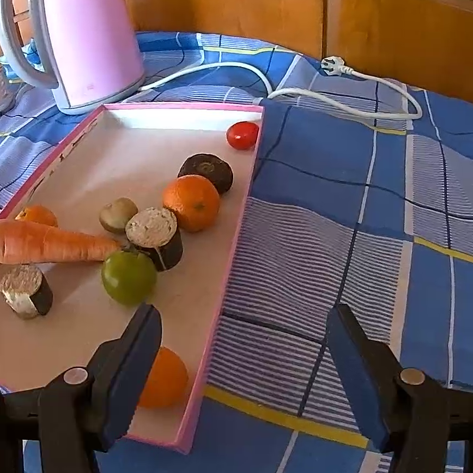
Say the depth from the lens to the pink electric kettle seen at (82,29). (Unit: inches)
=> 13.1 inches
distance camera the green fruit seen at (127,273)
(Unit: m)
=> 0.180 metres
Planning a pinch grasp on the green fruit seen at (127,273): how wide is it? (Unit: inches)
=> 1.3 inches
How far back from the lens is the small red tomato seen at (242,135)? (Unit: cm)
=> 29.6 centimetres
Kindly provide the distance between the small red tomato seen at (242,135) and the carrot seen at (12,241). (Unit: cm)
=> 20.9 centimetres
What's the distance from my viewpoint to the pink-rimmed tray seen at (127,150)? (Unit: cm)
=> 31.5 centimetres
